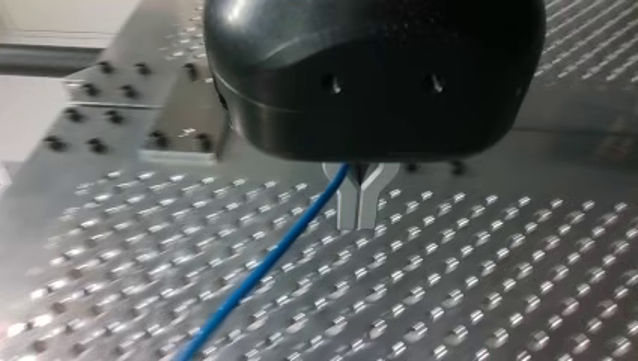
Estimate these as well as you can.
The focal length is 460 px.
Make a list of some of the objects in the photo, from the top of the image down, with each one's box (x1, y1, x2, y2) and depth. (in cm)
- metal plate: [0, 0, 638, 361]; 26.1 cm
- metal plate: [65, 0, 196, 108]; 36.9 cm
- black bolt: [98, 60, 114, 74]; 36.6 cm
- metal plate: [141, 63, 229, 165]; 31.9 cm
- black bolt: [81, 83, 99, 96]; 34.7 cm
- black bolt: [120, 86, 138, 99]; 34.5 cm
- black bolt: [65, 108, 84, 122]; 32.7 cm
- black bolt: [105, 110, 123, 125]; 32.5 cm
- black bolt: [149, 131, 169, 149]; 30.4 cm
- black bolt: [196, 134, 212, 152]; 30.5 cm
- black bolt: [44, 135, 66, 152]; 30.6 cm
- black bolt: [86, 138, 107, 153]; 30.6 cm
- black bolt: [450, 161, 466, 176]; 30.4 cm

